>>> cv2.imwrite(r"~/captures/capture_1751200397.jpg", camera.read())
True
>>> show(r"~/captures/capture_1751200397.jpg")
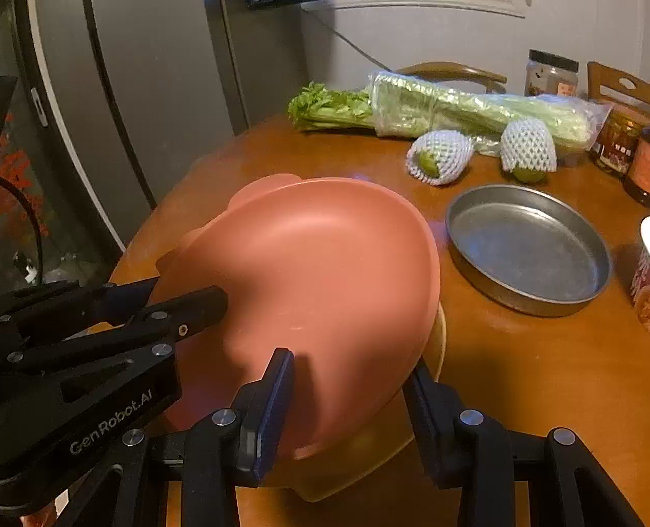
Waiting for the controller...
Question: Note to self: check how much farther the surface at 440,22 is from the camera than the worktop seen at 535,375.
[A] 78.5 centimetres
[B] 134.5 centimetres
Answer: A

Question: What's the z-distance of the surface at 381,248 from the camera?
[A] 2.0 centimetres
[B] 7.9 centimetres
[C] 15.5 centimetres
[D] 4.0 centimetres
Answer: C

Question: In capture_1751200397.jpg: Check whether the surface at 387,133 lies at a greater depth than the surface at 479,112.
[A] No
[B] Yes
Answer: B

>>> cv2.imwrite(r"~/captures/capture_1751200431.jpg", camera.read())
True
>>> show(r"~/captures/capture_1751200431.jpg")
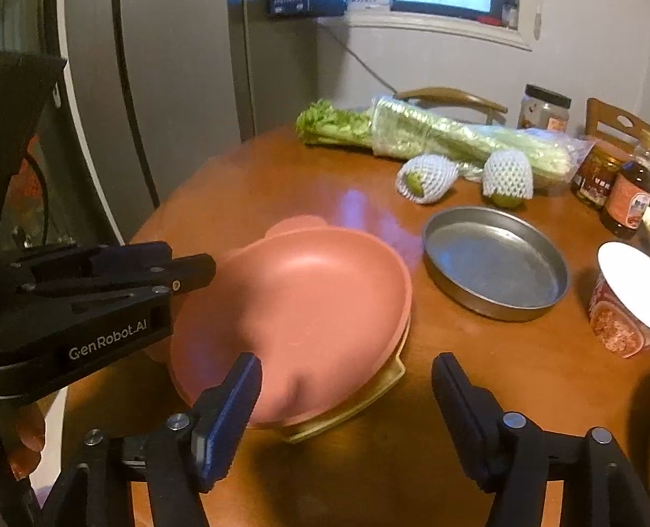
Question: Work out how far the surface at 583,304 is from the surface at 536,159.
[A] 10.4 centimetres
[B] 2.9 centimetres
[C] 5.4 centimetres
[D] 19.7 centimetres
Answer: D

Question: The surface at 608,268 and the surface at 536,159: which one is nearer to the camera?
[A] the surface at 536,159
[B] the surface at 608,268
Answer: B

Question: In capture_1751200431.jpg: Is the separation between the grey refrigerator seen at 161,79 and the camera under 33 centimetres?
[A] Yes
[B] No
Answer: B

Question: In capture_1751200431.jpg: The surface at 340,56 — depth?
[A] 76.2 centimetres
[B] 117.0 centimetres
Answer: B

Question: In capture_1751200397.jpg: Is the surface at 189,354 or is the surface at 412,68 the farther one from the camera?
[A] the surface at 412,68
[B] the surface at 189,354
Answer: A

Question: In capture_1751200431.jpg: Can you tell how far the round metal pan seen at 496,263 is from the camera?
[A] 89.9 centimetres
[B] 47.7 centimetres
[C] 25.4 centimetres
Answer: C

